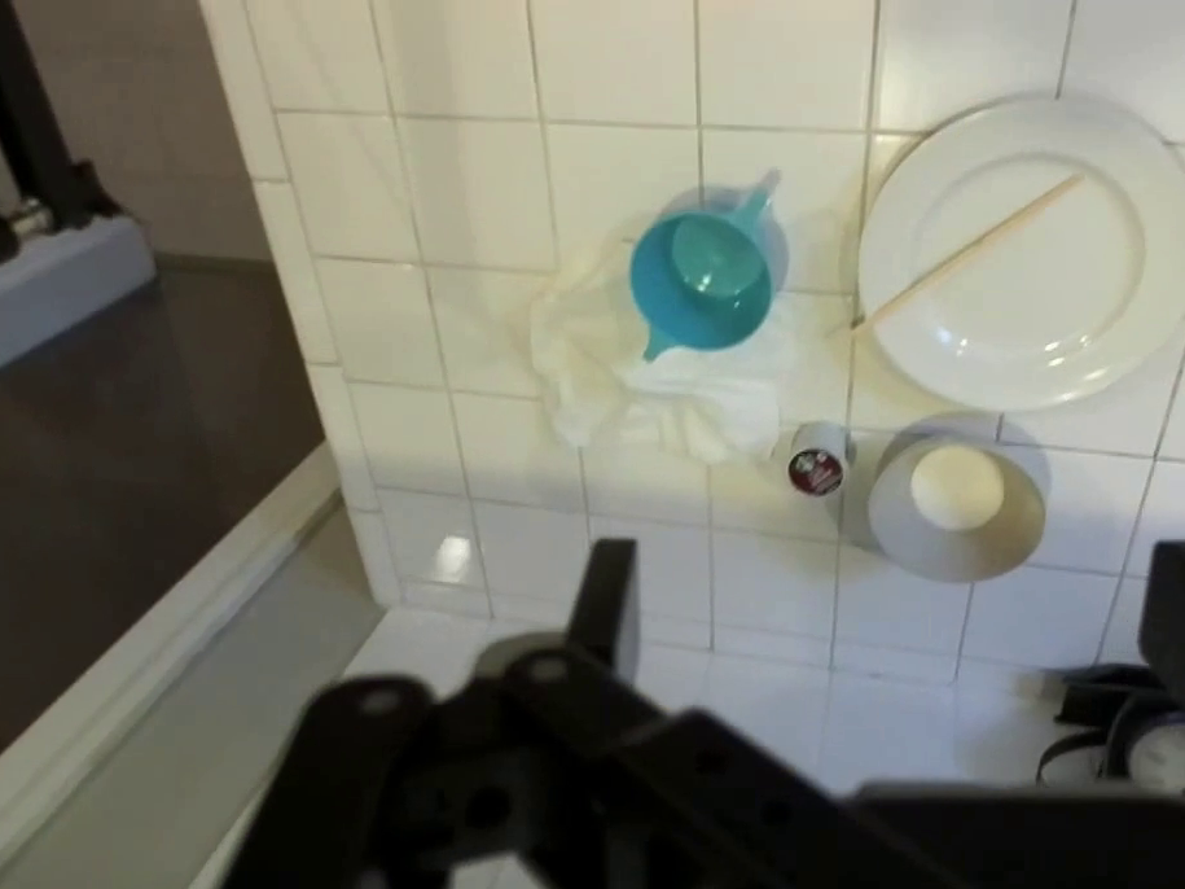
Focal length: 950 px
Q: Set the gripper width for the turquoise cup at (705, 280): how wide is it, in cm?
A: 9.9 cm
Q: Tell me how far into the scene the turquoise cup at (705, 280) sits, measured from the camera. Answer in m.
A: 0.680 m
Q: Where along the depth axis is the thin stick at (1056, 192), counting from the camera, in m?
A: 0.593 m
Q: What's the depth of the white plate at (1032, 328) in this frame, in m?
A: 0.646 m
